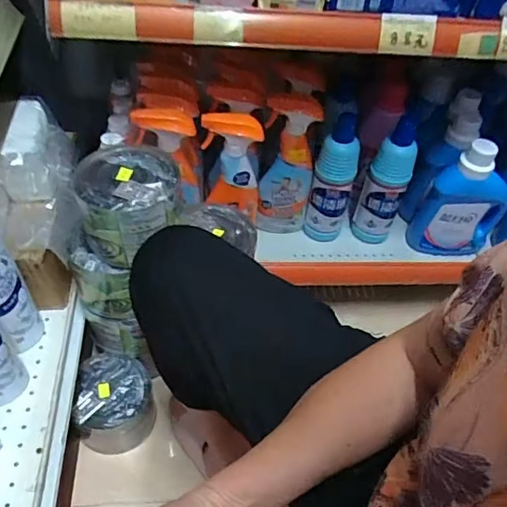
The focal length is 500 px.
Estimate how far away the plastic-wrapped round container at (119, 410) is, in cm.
82.6
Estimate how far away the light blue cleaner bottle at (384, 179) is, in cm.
89.4
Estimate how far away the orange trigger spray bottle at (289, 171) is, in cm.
85.7
